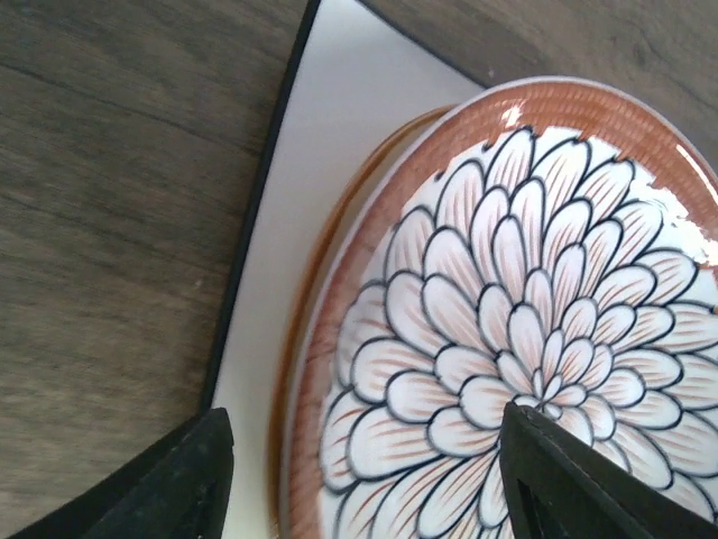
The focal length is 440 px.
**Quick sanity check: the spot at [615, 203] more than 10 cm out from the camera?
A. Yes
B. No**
A. Yes

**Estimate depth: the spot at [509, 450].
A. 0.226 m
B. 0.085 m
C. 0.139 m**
B. 0.085 m

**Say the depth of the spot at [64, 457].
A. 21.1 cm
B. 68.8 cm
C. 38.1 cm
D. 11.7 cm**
D. 11.7 cm

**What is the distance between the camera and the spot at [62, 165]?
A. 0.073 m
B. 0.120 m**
B. 0.120 m

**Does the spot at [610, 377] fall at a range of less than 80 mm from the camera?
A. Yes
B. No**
B. No

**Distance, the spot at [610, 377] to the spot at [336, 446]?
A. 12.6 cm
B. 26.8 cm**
A. 12.6 cm

